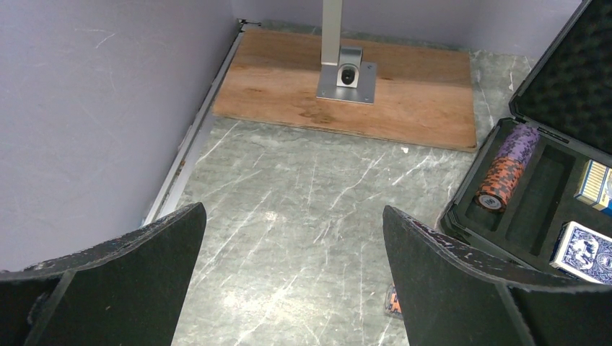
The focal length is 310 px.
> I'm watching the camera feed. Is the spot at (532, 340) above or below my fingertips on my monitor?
below
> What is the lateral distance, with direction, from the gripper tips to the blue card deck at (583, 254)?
0.329 m right
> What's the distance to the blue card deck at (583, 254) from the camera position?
0.358 m
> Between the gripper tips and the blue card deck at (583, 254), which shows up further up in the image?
the gripper tips
